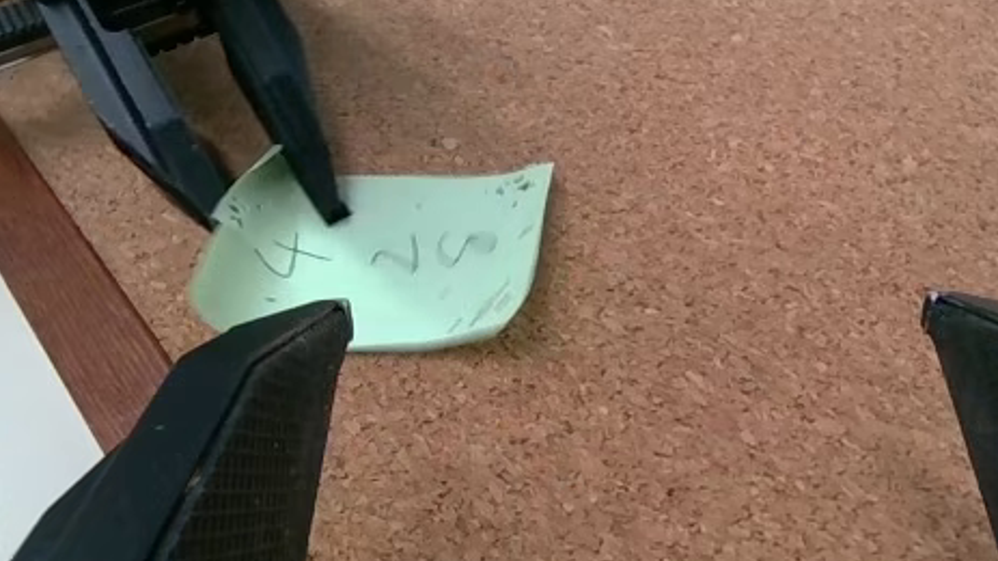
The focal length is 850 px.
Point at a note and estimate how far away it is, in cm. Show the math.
Position in the image: (432, 257)
Opposite edges: (208, 244), (535, 262)
Span in pixels = sqrt((535 - 208)^2 + (262 - 244)^2) = 327 px
Actual span ≈ 7.0 cm
Distance from the camera = focal length * actual span / span in pixels = 850 * 7.0 / 327 = 18.2 cm
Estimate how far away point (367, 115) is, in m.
0.213
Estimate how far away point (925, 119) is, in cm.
20.1
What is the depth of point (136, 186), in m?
0.199
